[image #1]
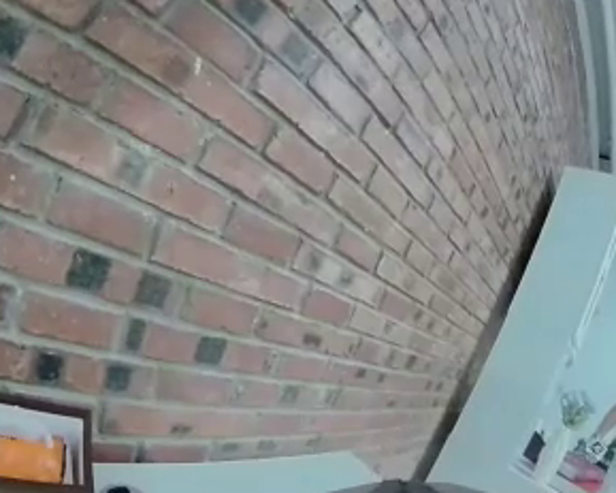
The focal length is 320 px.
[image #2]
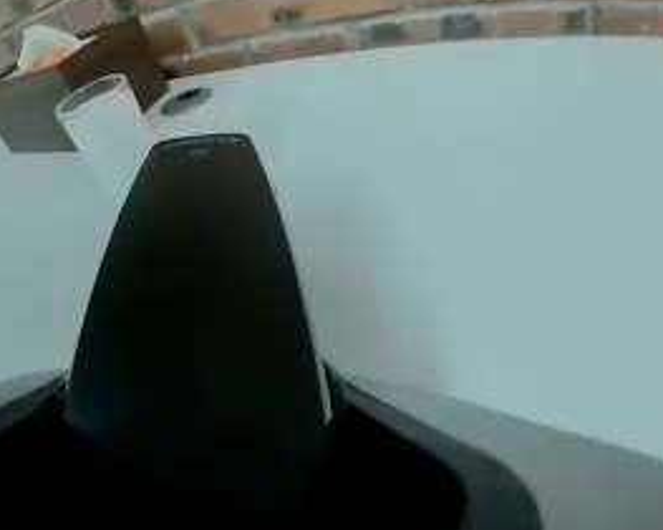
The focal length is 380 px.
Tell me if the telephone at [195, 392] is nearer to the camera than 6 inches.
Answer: yes
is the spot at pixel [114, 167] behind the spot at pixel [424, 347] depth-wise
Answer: yes
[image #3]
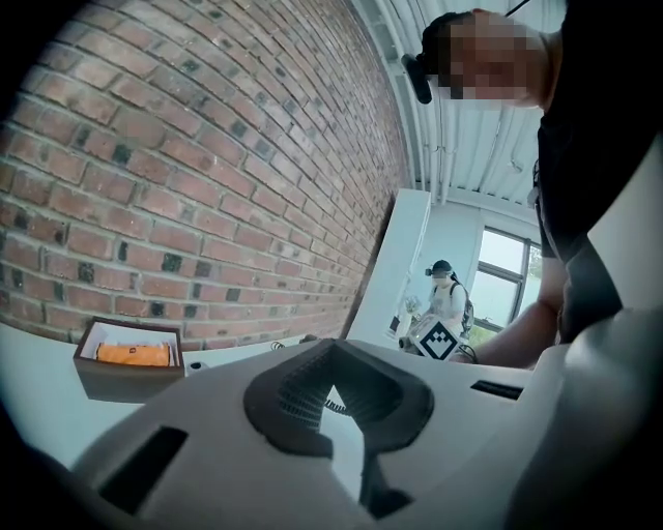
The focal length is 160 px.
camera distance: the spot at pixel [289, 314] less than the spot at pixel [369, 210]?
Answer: yes
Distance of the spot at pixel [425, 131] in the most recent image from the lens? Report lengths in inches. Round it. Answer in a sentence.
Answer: In camera coordinates, the spot at pixel [425, 131] in the most recent image has a depth of 43 inches.
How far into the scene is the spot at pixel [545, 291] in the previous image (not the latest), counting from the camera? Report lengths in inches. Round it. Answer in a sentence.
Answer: The depth of the spot at pixel [545, 291] in the previous image (not the latest) is 7 inches.
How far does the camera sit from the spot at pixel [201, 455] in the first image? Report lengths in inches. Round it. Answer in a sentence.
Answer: The camera is separated from the spot at pixel [201, 455] in the first image by 18 inches.
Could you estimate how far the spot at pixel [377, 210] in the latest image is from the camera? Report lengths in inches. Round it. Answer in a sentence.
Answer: The depth of the spot at pixel [377, 210] in the latest image is 44 inches.
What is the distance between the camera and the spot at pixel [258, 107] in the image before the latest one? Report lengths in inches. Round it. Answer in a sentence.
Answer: The distance from the camera to the spot at pixel [258, 107] in the image before the latest one is 13 inches.
